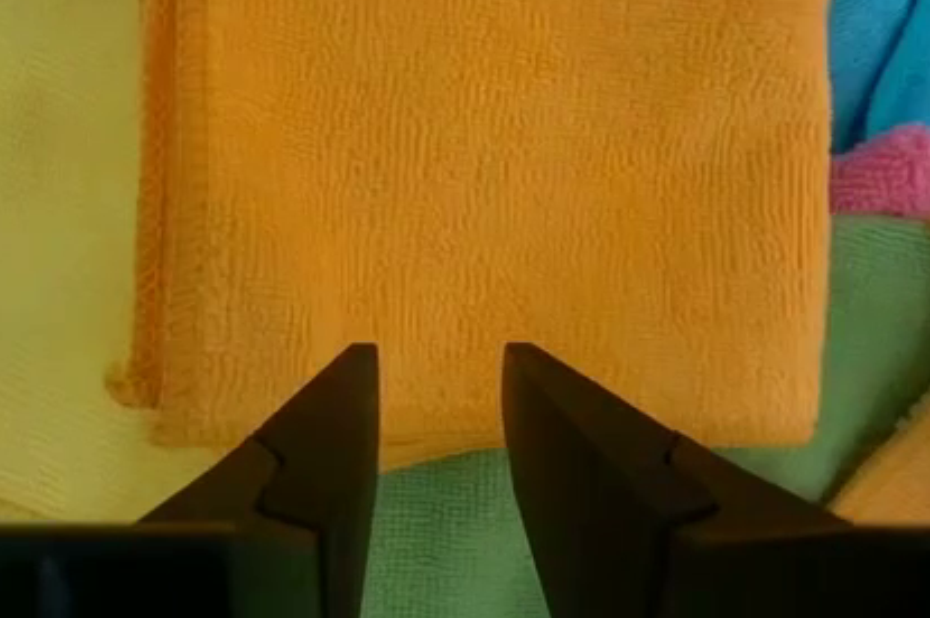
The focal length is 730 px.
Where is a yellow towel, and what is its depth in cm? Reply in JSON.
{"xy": [485, 106], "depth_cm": 15.0}
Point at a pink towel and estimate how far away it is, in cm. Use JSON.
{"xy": [908, 175], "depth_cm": 17.3}
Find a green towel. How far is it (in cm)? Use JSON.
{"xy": [456, 592], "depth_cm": 16.9}
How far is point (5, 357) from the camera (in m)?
0.148
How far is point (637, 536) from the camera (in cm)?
6.4
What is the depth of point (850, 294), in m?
0.174
